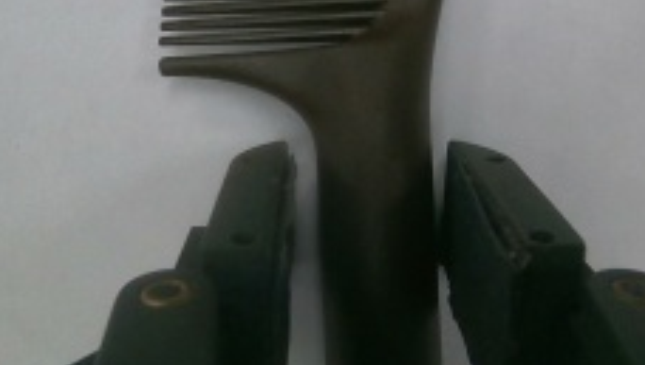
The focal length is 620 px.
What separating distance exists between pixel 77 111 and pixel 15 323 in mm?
39

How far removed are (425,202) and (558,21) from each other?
0.160 ft

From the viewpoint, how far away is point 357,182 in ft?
0.283

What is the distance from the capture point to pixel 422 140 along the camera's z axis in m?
0.089

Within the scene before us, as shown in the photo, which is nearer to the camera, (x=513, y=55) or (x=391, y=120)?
(x=391, y=120)

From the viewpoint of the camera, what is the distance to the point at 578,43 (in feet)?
0.367

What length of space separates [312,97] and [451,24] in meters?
0.037

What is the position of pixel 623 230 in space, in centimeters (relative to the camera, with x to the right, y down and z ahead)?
(5.5, 0.9, 11.3)

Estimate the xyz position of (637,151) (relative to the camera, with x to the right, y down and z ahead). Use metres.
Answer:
(0.057, -0.006, 0.113)

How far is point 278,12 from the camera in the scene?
0.091 metres

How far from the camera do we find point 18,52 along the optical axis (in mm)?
107

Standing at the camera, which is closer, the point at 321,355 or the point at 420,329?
the point at 420,329

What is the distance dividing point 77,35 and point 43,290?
0.150 ft

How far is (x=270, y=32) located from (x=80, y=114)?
4.0cm

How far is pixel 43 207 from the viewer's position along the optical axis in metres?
0.108

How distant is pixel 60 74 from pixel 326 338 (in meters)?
0.066

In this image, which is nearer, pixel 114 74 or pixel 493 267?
pixel 493 267

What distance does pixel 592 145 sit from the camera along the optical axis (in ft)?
0.368

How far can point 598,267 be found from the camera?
0.113 m

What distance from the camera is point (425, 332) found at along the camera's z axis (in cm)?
8.6

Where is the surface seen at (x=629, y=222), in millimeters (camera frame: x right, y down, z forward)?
(56, 7, 113)
